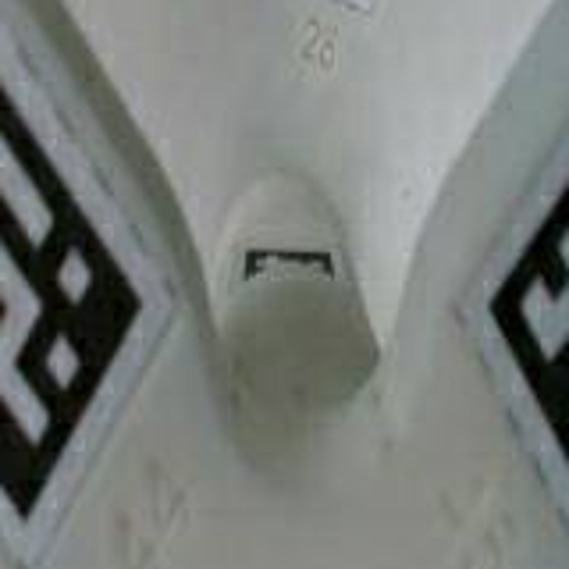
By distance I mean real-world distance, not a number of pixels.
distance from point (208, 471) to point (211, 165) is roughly 10 cm
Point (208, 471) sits 6 cm from the camera.
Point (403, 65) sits 16 cm from the camera.
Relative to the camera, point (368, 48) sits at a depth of 16 cm.
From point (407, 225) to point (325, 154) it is 3 cm.
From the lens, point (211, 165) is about 16 cm away.
